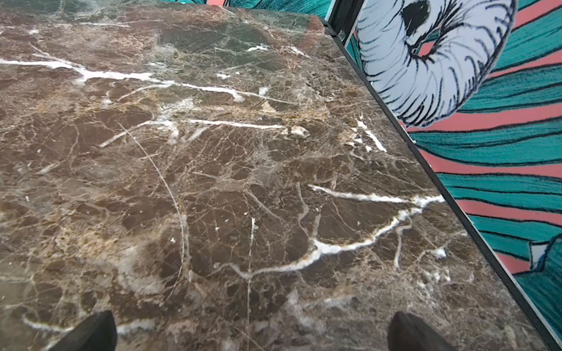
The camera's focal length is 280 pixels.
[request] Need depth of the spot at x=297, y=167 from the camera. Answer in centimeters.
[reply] around 22.9 cm
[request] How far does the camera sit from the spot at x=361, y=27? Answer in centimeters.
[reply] around 44.6 cm
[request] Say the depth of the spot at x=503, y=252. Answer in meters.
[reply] around 0.292 m
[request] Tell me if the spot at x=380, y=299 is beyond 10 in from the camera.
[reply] no
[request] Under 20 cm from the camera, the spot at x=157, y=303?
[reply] yes
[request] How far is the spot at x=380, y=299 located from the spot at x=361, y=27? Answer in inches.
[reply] around 15.4 in
